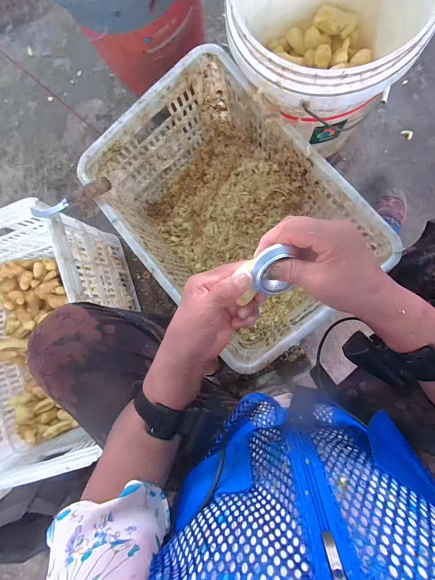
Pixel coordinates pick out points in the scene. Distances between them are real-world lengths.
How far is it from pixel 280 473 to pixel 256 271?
198mm

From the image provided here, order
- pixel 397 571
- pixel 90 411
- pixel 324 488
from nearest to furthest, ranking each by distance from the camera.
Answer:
pixel 397 571 < pixel 324 488 < pixel 90 411

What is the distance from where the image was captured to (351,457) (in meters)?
0.247

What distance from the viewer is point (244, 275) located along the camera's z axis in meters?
0.262

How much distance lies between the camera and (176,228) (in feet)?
2.339

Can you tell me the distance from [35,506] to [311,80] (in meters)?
0.860

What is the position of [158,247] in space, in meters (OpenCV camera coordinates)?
(-0.139, -0.101, 0.604)

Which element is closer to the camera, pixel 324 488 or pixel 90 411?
pixel 324 488

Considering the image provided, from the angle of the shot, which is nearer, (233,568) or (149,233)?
(233,568)

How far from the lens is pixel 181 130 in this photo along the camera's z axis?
1.923 feet

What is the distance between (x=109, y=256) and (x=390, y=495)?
0.708m

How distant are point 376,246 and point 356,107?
243mm

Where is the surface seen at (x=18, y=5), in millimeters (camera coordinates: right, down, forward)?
(-632, -902, 807)

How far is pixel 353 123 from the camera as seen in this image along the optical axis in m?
0.482

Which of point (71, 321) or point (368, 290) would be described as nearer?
point (368, 290)

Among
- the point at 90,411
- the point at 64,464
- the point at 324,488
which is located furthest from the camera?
the point at 64,464

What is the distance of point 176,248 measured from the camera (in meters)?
0.707

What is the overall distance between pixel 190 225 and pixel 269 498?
1.979 ft

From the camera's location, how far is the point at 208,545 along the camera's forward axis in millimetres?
205

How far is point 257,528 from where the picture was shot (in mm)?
206

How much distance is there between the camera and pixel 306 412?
0.371 m

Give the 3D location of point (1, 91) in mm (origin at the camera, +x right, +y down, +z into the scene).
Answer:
(-703, -647, 835)

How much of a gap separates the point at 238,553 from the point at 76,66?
46.27 inches
